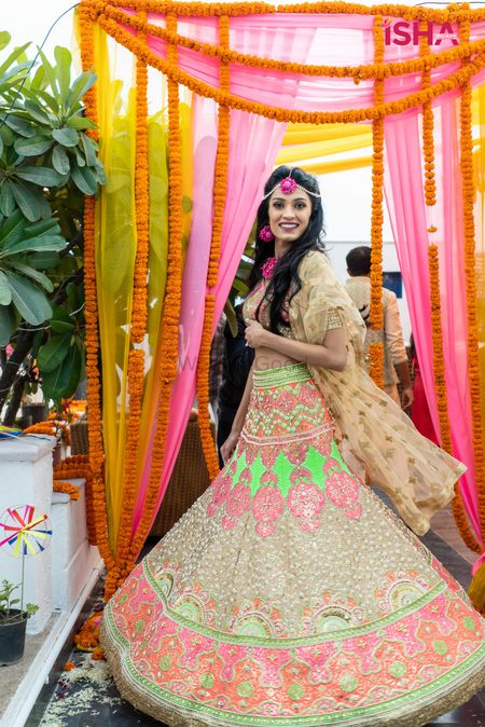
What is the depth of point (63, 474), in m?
3.82
